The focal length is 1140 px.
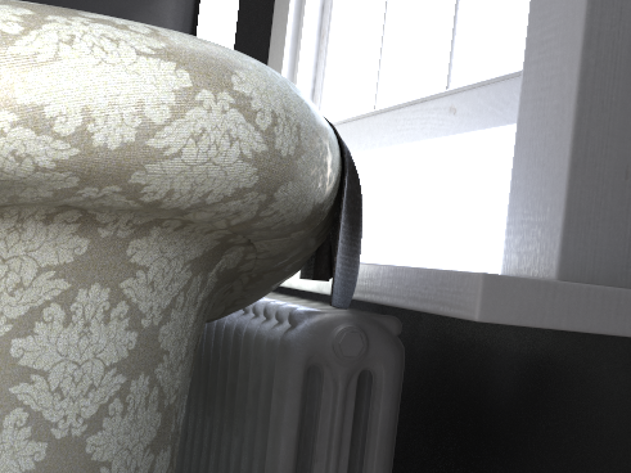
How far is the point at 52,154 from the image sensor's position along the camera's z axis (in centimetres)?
107

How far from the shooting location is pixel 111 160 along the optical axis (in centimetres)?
110

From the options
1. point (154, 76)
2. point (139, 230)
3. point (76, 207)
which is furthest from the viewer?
point (139, 230)

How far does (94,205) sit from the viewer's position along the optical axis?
3.83 ft

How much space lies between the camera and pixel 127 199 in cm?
117

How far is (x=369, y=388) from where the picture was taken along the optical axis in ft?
7.16

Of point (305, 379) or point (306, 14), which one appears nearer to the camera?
point (305, 379)

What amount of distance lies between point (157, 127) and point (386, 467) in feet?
3.81

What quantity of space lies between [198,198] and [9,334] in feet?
0.83

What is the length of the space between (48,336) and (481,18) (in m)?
1.29

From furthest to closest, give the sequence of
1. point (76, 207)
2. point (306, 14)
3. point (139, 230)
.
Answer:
1. point (306, 14)
2. point (139, 230)
3. point (76, 207)

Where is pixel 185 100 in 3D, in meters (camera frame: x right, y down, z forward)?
(-0.13, -0.13, 1.13)

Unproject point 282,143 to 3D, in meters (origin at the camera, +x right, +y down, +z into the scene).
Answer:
(-0.04, -0.10, 1.26)

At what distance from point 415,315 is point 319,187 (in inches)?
44.1

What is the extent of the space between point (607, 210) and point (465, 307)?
28 cm

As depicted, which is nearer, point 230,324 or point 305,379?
point 305,379

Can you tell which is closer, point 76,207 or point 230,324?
point 76,207

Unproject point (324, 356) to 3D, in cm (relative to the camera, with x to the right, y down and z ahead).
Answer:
(2, 22, 206)

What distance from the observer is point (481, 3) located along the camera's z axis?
2.27 metres

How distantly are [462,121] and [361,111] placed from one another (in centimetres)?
69

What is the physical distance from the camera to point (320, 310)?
2.08 m

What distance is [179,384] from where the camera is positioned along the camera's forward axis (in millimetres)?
1550

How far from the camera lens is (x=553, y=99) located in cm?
172
